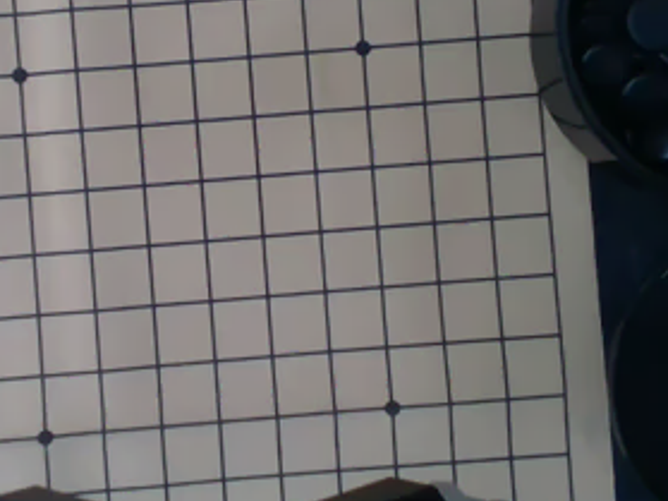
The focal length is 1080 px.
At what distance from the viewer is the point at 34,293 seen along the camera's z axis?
41.2 centimetres

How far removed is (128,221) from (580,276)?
0.178 meters

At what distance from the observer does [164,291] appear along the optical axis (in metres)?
0.418

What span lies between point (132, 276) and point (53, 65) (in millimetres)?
87

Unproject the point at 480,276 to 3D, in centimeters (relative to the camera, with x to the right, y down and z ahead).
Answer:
(5.7, 1.0, 43.1)

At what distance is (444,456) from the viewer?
433 millimetres

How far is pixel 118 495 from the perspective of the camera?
0.420m

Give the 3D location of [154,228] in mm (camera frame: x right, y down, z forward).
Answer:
(-70, -8, 416)

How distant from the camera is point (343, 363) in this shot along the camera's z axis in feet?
1.401

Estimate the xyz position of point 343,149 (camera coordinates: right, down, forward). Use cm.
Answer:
(0.4, -3.9, 42.3)

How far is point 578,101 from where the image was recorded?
0.388m

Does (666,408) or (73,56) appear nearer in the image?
(73,56)

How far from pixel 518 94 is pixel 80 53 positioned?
17.2 cm

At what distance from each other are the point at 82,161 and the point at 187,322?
7.5 cm

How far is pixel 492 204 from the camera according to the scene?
0.430m

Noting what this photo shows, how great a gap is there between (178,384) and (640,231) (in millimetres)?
190

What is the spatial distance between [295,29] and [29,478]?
0.202 metres

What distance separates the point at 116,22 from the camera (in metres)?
0.410

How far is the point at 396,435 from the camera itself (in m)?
0.430
